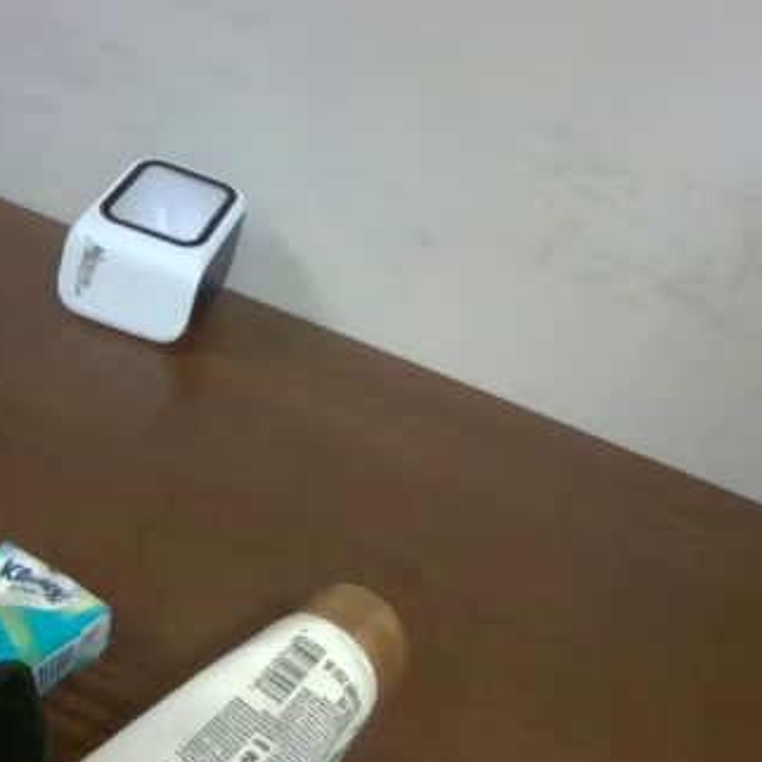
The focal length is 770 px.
Operator: Figure out whether the turquoise Kleenex pack seen at [3, 611] lies left or right of the hand.
(A) left
(B) right
Robot: (A)
Operator: How far should I advance the hand so its fingertips are level with the turquoise Kleenex pack seen at [3, 611]?
(A) 15.7 inches
(B) 26.9 inches
(C) 5.4 inches
(D) 9.2 inches
Robot: (C)
Operator: How far in front of the tool tip does the barcode seen at [304, 651] sit along the gripper's axis, ignoring sideways offset?
(A) 3.4 inches
(B) 5.4 inches
Robot: (B)
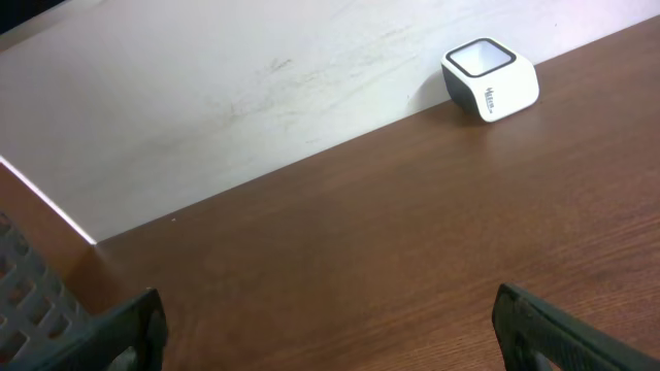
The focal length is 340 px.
Operator: Figure out whether the grey perforated basket seen at [44, 314] lies left or right of the hand.
(A) right
(B) left
Robot: (B)
Operator: How far should I advance the hand so its fingertips are level with the grey perforated basket seen at [44, 314]?
(A) 14.1 inches
(B) 3.8 inches
(C) 9.1 inches
(D) 5.9 inches
Robot: (D)
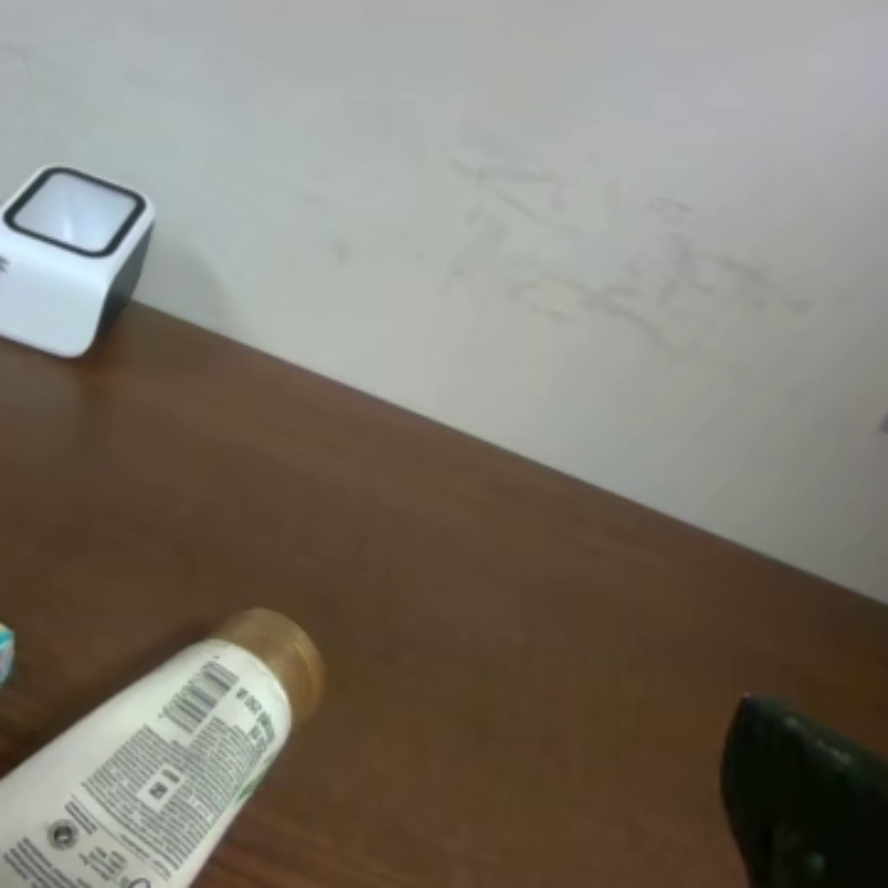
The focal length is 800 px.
Operator: Figure out whether the barcode seen at [193, 704] lies left or right of the hand.
(A) right
(B) left
Robot: (B)
Operator: How far should I advance the hand so its fingertips are level with the barcode seen at [193, 704]?
(A) 3.3 inches
(B) 5.1 inches
(C) 1.4 inches
(D) 2.1 inches
Robot: (B)
